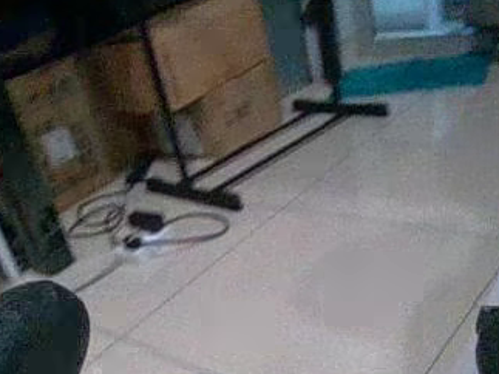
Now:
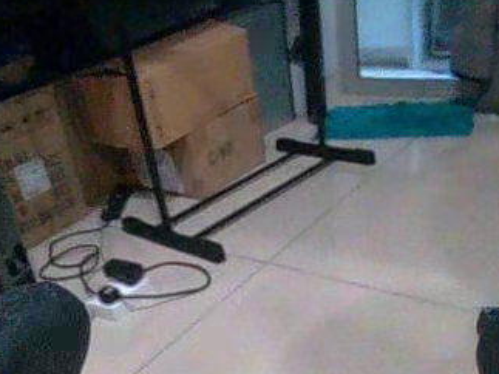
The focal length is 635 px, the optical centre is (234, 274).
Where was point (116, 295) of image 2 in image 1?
[139, 243]
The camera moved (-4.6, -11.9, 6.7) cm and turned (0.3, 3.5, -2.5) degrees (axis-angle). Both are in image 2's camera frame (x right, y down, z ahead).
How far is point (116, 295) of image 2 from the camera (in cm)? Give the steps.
In image 1: (139, 243)
Lens distortion: small
With the camera's turn undone = (139, 243) rotated by (-0.3, -3.5, 2.5) degrees = (100, 241)
Parallax in y = 241 - 295 = -54 px
Pixels from centre = 241 - 274 = -33 px
Depth = (focal length × move down - pixels from centre × move ahead) / parallax = (635 × (-11.9) - (-33) × 6.7) / (-54) = (-7556.5 - (-221.1)) / (-54) = -7335.4 / (-54) = 135.8 cm
